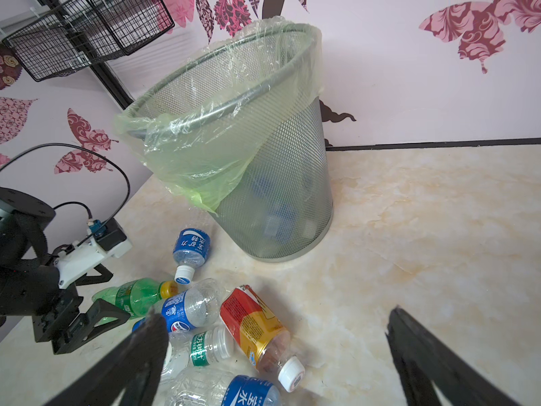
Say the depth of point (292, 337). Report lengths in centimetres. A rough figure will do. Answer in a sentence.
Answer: That's 33 centimeters.
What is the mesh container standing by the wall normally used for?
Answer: It is normally used for collecting rubbish.
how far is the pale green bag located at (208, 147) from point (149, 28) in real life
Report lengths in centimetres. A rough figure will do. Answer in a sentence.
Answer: I get 52 centimeters.
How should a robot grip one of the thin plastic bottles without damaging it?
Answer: Close the gripper gently around the middle of the bottle so it doesn't get crushed.
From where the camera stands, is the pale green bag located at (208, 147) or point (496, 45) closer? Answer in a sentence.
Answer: That would be the pale green bag located at (208, 147).
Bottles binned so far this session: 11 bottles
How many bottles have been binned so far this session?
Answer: 11 bottles
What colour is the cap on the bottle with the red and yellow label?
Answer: The cap is white.
